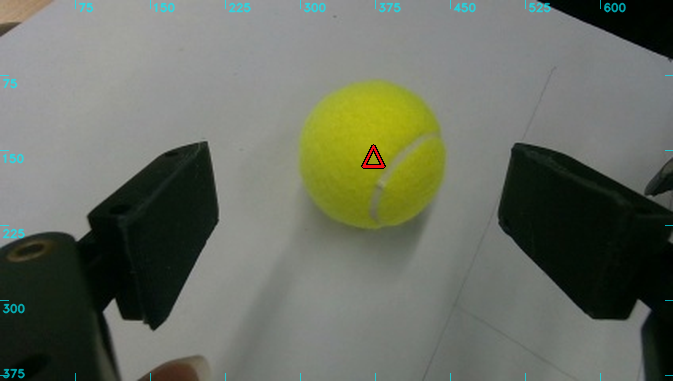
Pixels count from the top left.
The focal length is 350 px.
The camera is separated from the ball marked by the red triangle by 13 cm.
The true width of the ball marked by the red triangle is 6 cm.
